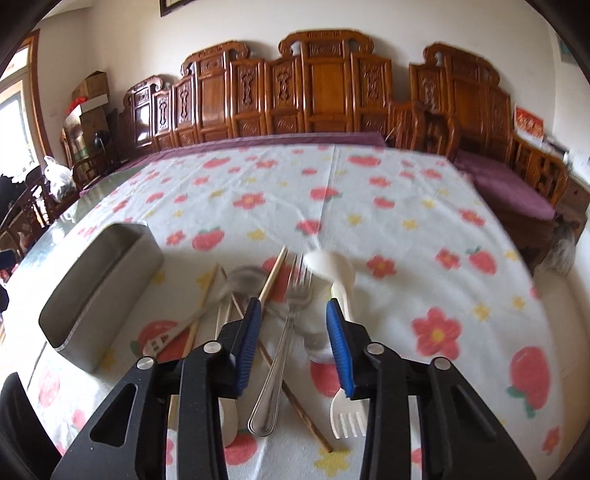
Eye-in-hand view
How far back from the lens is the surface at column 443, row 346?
16.0 centimetres
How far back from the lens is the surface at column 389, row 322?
18.9 centimetres
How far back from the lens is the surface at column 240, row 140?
115.2 centimetres
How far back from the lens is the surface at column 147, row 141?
137.5 centimetres
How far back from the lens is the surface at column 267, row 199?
37.4 centimetres
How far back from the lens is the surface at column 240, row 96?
110.2 centimetres
